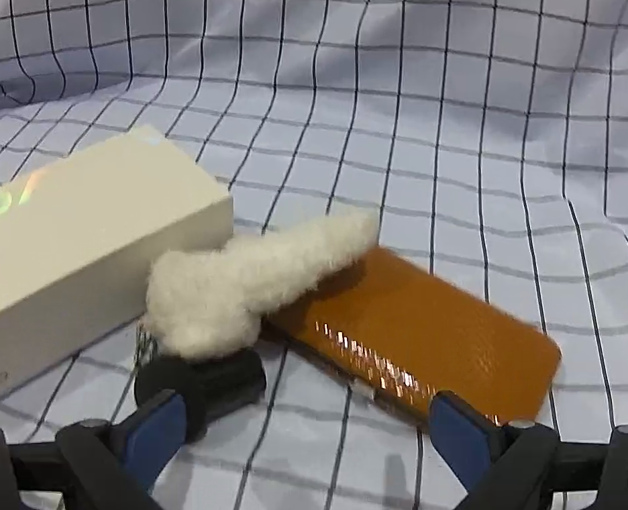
1. Find which of the tan wallet located at 420,345 and pixel 602,137 lies farther from the camera.
[A] pixel 602,137 [B] the tan wallet located at 420,345
A
2. Find which of pixel 507,383 and pixel 15,142 lies farther from the camera.
[A] pixel 507,383 [B] pixel 15,142
B
3. Find which of pixel 162,127 and pixel 135,244 lies farther from the camera.
[A] pixel 135,244 [B] pixel 162,127
B
4. What's the distance from my viewpoint to pixel 533,194?
[A] 0.706 m [B] 0.349 m
B
5. What's the camera depth reading for pixel 74,22?
[A] 0.249 m [B] 0.355 m
B
6. How far is pixel 135,244 located from the tan wallet located at 420,345?
[A] 0.139 m [B] 0.099 m
A
